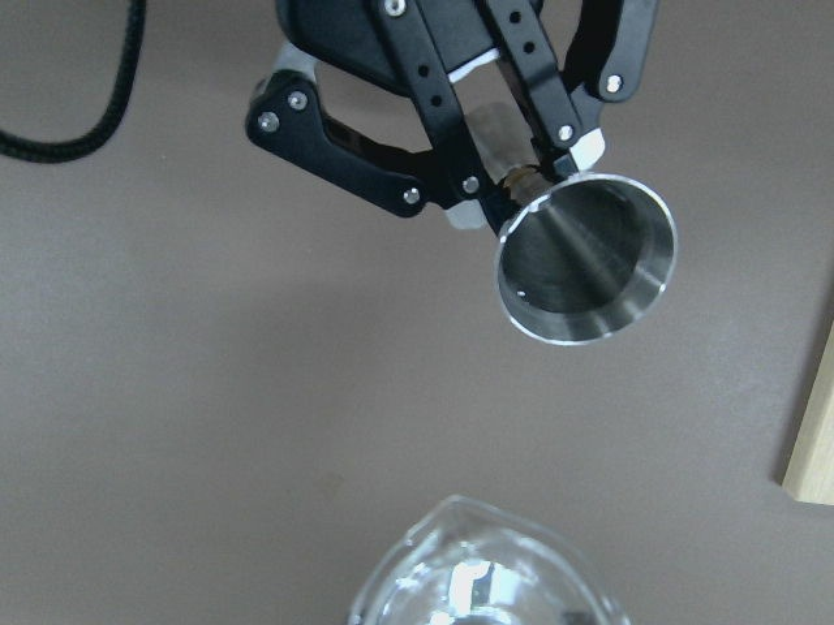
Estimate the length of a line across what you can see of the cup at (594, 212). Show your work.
Real span ~ 4.0 cm
Endpoints: (501, 230), (663, 200)
Apparent span = sqrt((663 - 501)**2 + (230 - 200)**2) = 165 px
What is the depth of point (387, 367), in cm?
37.9
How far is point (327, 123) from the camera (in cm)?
18.0
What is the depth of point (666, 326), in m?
0.369
